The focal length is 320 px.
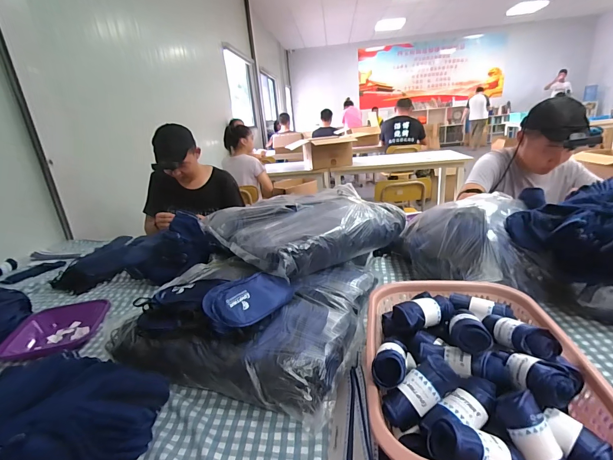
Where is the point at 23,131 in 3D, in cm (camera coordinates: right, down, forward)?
(-108.4, -37.6, 123.8)

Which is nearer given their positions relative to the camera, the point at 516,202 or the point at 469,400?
the point at 469,400

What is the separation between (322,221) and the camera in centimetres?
78.1

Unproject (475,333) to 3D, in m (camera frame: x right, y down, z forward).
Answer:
(0.214, 0.131, 0.408)

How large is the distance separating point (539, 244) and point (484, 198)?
9.10 inches

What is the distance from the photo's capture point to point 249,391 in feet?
1.625

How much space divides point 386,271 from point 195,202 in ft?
3.392

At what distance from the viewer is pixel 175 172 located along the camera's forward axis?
142.4 cm

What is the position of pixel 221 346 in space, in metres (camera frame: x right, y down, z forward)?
(-0.140, 0.191, 0.531)

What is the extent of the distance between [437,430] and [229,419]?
0.320m

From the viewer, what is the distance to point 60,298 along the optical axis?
0.913 m

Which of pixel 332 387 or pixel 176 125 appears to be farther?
pixel 176 125

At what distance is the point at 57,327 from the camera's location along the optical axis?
2.533 ft

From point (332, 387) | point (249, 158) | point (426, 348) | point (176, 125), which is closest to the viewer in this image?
point (426, 348)

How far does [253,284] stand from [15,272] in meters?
1.045

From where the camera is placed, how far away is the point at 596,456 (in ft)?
1.064

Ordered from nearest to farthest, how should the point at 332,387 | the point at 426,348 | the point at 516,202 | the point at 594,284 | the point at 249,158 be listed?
the point at 426,348
the point at 332,387
the point at 594,284
the point at 516,202
the point at 249,158

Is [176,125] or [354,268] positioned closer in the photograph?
[354,268]

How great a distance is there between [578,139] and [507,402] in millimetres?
1154

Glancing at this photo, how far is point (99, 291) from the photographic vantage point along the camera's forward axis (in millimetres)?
946

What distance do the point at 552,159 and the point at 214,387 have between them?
1.365 meters

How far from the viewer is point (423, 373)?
1.318 ft

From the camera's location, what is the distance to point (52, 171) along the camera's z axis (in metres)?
1.352
